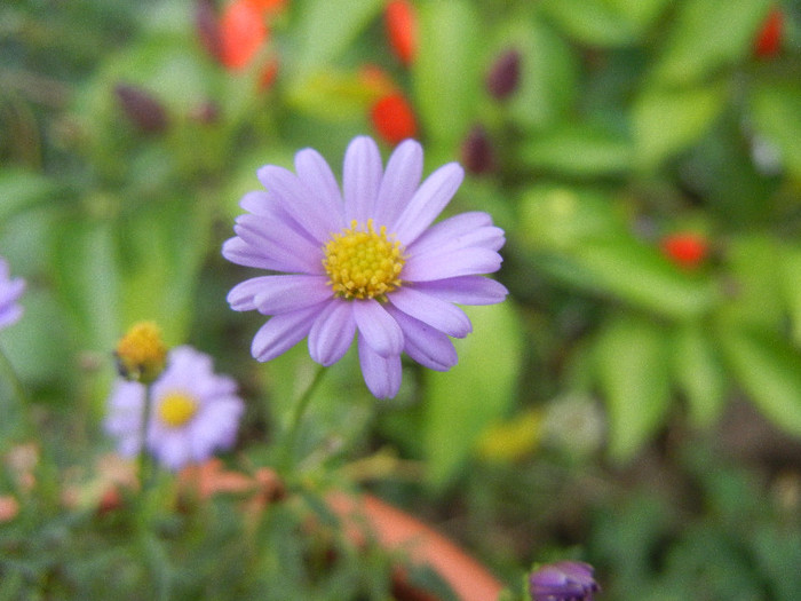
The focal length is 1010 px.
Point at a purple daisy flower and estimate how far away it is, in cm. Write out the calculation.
Position in the image: (364, 260)
Endpoints: (227, 242), (506, 290)
Apparent span = √((506 - 227)² + (290 - 242)²) = 283 px
Actual span ≈ 2.9 cm
Distance from the camera = focal length · actual span / apparent span = 1010 · 2.9 / 283 = 10.3 cm
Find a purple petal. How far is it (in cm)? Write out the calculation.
Position in the image: (451, 265)
Endpoints: (401, 273), (500, 258)
Apparent span = √((500 - 401)² + (273 - 258)²) = 100 px
Actual span ≈ 1.0 cm
Distance from the camera = focal length · actual span / apparent span = 1010 · 1.0 / 100 = 10.1 cm
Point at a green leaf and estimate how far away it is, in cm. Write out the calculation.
Position in the image: (472, 388)
Endpoints: (430, 480), (510, 303)
Apparent span = √((510 - 430)² + (480 - 303)²) = 194 px
Actual span ≈ 3.4 cm
Distance from the camera = focal length · actual span / apparent span = 1010 · 3.4 / 194 = 17.7 cm
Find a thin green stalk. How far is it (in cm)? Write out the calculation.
Position in the image: (299, 419)
Endpoints: (282, 467), (319, 365)
Apparent span = √((319 - 282)² + (467 - 365)²) = 109 px
Actual span ≈ 1.2 cm
Distance from the camera = focal length · actual span / apparent span = 1010 · 1.2 / 109 = 11.1 cm
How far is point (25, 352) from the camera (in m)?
0.200
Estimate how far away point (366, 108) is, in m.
0.199
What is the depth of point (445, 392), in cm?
18.0
